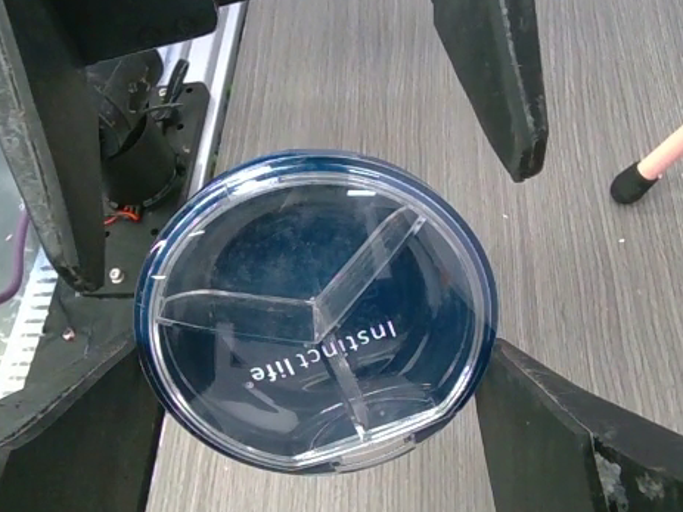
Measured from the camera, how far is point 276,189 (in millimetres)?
121

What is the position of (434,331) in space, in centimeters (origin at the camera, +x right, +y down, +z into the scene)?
(1.9, 1.6, 13.2)

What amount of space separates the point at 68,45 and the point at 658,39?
1.493 feet

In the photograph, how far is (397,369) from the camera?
5.30 inches

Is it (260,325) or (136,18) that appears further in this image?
(136,18)

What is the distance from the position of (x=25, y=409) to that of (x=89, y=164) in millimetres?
62

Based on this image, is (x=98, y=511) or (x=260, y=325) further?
(x=260, y=325)

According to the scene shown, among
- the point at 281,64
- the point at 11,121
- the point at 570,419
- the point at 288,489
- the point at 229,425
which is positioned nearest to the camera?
the point at 570,419

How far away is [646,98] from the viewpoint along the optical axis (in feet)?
1.484

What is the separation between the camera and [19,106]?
114mm

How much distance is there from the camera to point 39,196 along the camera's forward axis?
0.115 m

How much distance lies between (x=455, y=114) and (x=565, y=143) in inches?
3.26

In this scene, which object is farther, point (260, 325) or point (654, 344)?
point (654, 344)

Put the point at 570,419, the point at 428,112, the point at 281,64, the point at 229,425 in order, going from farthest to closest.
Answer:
1. the point at 281,64
2. the point at 428,112
3. the point at 229,425
4. the point at 570,419

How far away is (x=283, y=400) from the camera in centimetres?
13.5

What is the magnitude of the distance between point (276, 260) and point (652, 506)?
8.1 cm

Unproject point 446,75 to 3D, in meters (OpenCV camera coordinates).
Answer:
(0.081, -0.140, 0.502)

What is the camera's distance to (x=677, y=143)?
36.7cm

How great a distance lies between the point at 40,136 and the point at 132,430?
59 mm

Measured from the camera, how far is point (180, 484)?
378mm

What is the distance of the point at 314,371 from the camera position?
133mm

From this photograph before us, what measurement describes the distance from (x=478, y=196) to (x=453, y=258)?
0.323 m

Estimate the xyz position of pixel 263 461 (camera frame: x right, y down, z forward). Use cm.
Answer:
(-1.7, 4.5, 13.9)
